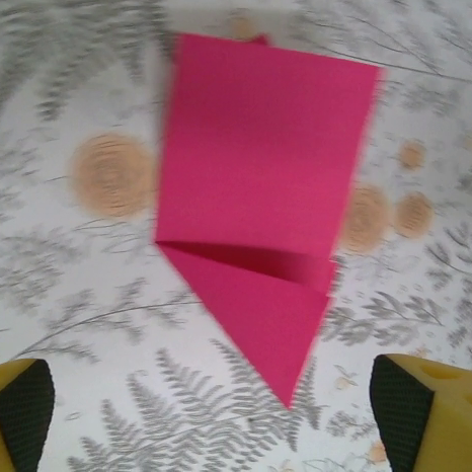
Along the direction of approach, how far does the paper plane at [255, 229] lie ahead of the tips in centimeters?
Roughly 10.8 centimeters.
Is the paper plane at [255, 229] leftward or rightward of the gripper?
Right.
